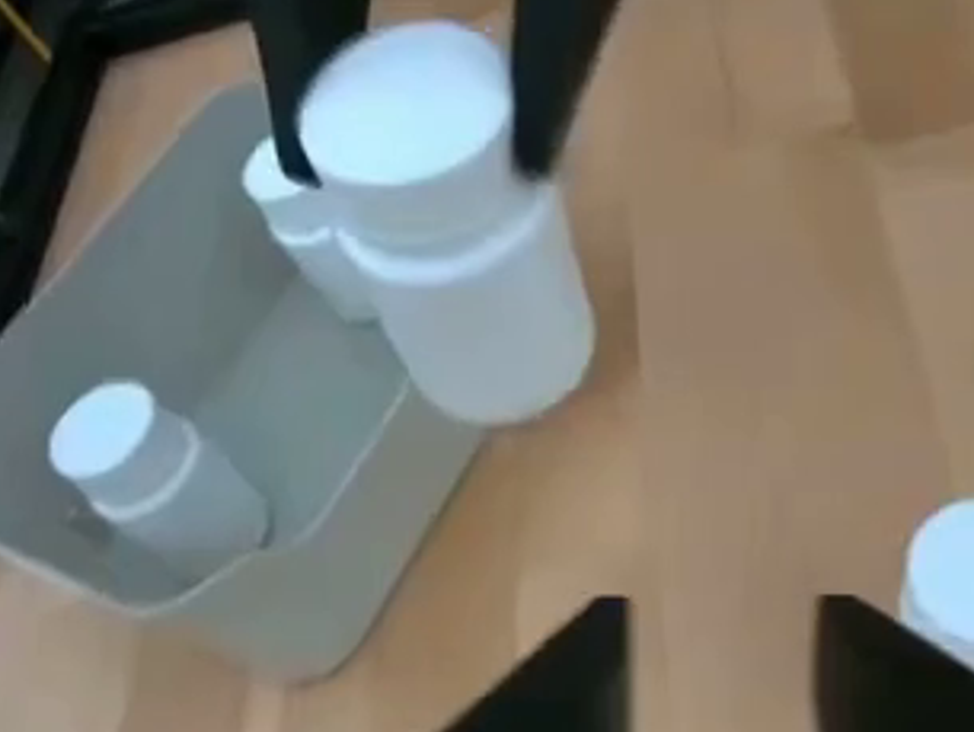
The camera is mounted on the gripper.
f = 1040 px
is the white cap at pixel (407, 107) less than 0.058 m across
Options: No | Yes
Yes
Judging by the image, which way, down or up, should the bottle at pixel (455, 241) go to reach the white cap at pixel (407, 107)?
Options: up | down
up
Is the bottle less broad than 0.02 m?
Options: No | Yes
No
